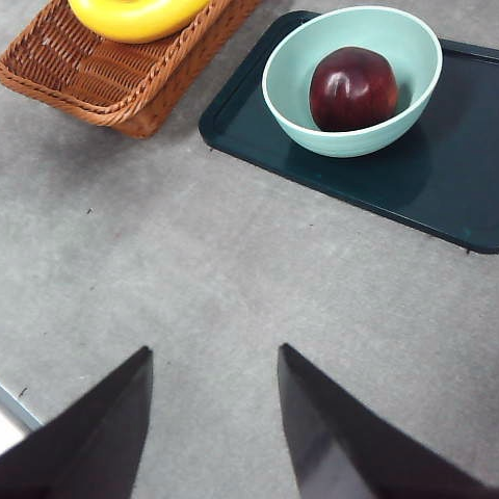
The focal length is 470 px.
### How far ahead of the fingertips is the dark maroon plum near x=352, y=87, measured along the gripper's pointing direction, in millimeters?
about 234 mm

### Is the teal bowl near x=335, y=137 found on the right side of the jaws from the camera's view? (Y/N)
Y

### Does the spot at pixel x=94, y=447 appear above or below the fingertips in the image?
below

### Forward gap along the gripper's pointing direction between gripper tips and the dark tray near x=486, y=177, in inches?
about 8.3 in

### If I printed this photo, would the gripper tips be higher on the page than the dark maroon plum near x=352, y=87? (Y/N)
N

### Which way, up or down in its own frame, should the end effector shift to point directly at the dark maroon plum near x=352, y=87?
up

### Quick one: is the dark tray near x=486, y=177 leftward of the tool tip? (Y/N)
N

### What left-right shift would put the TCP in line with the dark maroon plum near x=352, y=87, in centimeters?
right by 9.5 cm

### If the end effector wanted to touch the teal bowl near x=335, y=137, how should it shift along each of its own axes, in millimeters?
right by 79 mm, up by 29 mm, forward by 206 mm

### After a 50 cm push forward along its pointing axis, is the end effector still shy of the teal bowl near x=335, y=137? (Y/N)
N

